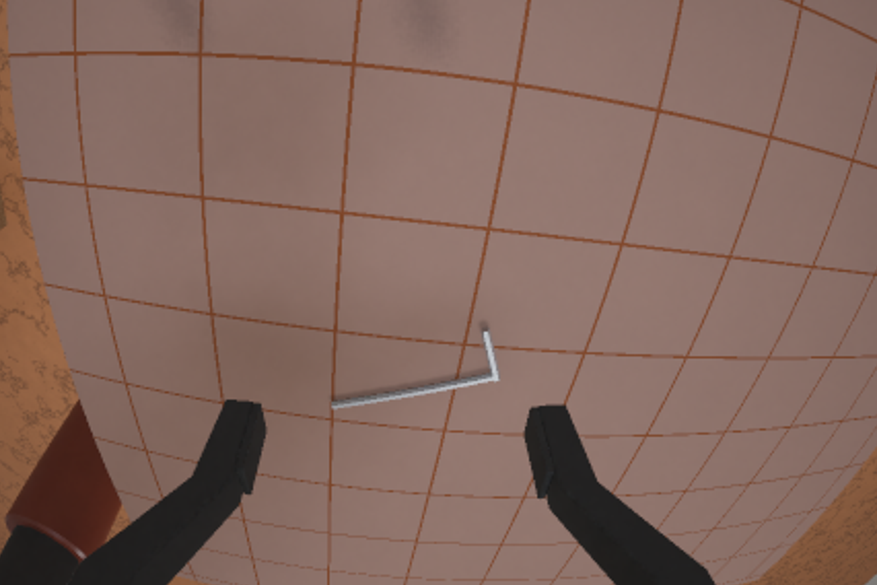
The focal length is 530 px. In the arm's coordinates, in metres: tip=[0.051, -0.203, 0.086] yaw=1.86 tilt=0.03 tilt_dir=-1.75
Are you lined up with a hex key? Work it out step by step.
Hex key: pixel (435, 386)
Spot straight below the gripper: (404, 260)
Gap right in the image ≈ 0.016 m
Gap up in the image ≈ -0.064 m
Image right, in the arm's axes = (cos(yaw), sin(yaw)) = (cos(1.86), sin(1.86)) = (-0.285, 0.958)
Image up, in the arm's axes = (-sin(yaw), cos(yaw)) = (-0.958, -0.285)
Move = gap right · image right + gap up · image up = 0.016 · (-0.285, 0.958) + (-0.064) · (-0.958, -0.285) = (0.057, 0.034) m
New position = tip + move = (0.051, -0.203) + (0.057, 0.034) = (0.108, -0.169) m
Distance to move = √(0.057² + 0.034²) = 0.066 m
Lined up (within 0.02 m)? 0.066 ≥ 0.02, so no
